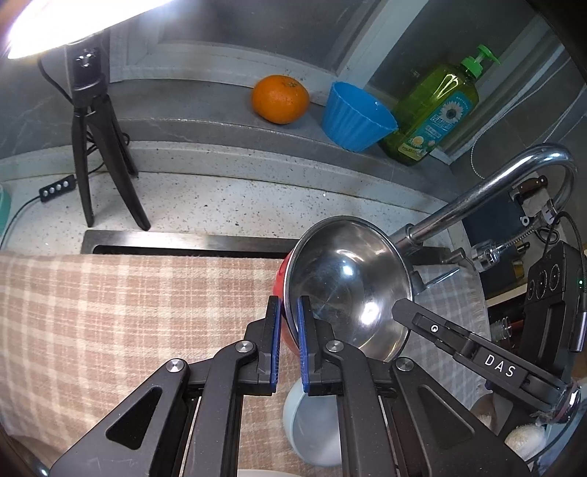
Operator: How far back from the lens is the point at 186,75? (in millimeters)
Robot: 246
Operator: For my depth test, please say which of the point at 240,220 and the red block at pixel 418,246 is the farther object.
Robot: Not in view.
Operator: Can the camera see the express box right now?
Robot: No.
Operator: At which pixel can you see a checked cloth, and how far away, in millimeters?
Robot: 110,312, 159 mm
